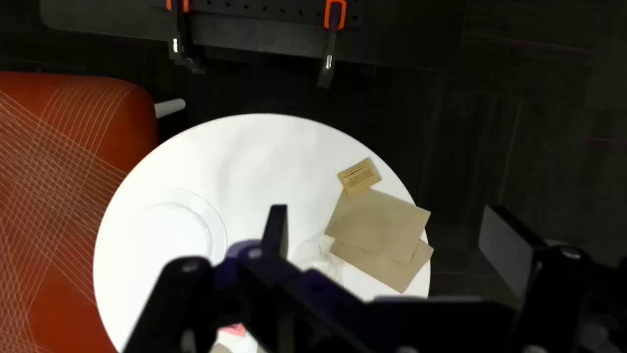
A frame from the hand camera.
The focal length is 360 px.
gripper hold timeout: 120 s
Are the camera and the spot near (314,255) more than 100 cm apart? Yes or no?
no

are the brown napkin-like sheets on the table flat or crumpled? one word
Flat

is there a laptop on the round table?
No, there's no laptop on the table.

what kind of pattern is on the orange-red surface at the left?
It has thin, light lines that criss-cross.

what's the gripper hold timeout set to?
120 seconds

